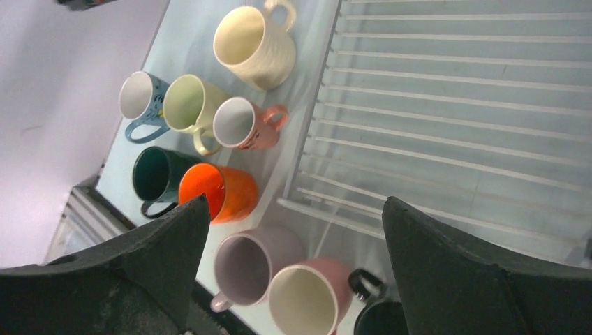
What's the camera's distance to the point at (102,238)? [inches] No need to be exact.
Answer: 25
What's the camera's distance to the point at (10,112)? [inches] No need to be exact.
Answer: 22
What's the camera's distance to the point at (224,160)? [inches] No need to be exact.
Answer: 20
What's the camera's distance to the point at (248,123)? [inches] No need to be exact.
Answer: 16
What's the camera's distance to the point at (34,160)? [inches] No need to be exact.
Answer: 24
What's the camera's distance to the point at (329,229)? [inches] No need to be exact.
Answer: 17
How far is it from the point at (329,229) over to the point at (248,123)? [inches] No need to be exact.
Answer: 7
